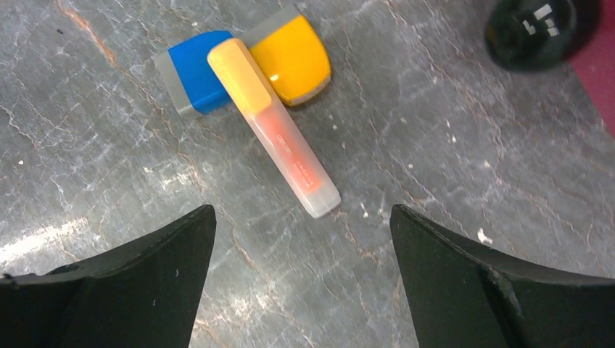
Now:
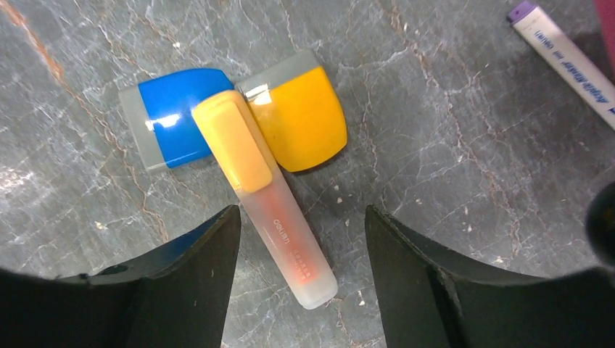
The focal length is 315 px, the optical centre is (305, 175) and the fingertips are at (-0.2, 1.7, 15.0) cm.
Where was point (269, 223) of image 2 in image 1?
[273, 138]
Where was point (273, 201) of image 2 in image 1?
[275, 121]
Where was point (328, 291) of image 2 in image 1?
[331, 199]
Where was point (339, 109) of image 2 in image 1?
[321, 48]
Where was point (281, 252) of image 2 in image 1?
[285, 163]
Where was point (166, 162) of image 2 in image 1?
[192, 104]
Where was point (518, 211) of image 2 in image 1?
[496, 118]
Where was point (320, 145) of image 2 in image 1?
[308, 75]
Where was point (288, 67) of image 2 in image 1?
[276, 19]
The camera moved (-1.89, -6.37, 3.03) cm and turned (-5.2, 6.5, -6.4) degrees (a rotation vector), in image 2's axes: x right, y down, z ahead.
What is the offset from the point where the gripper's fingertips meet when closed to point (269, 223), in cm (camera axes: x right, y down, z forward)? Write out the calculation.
Same point in image 1: (273, 138)
Lens distortion: small
Without the rotation = (273, 138) rotated by (5.2, -6.5, 6.4) degrees = (242, 102)
Parallax in y = 102 - 223 = -121 px
Pixels from centre = 102 - 175 = -73 px
Depth = (focal length * move down - pixels from centre * move ahead) / parallax = (315 * (-6.37) - (-73) * 3.03) / (-121) = (-2006.55 - (-221.19)) / (-121) = -1785.36 / (-121) = 14.8 cm
Right of the camera = (x - centre x) * depth / focal length = (269 - 305) * 14.8 / 315 = -1.7 cm
Down from the camera = (y - centre y) * depth / focal length = (223 - 175) * 14.8 / 315 = 2.3 cm
From the fingertips = (right, down, depth) - fingertips = (-1.7, 2.3, 14.8) - (-0.2, 1.7, 15.0) = (-1.5, 0.6, -0.2) cm
Between the fingers? yes
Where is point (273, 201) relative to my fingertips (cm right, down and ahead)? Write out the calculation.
Same point in image 1: (275, 121)
Lens distortion: small
Without the rotation = (275, 121) rotated by (5.2, -6.5, 6.4) degrees = (246, 85)
Parallax in y = 85 - 201 = -116 px
Pixels from centre = 85 - 175 = -90 px
Depth = (focal length * move down - pixels from centre * move ahead) / parallax = (315 * (-6.37) - (-90) * 3.03) / (-116) = (-2006.55 - (-272.7)) / (-116) = -1733.85 / (-116) = 14.9 cm
Right of the camera = (x - centre x) * depth / focal length = (273 - 305) * 14.9 / 315 = -1.5 cm
Down from the camera = (y - centre y) * depth / focal length = (201 - 175) * 14.9 / 315 = 1.2 cm
From the fingertips = (right, down, depth) - fingertips = (-1.5, 1.2, 14.9) - (-0.2, 1.7, 15.0) = (-1.3, -0.5, -0.1) cm
Between the fingers? yes
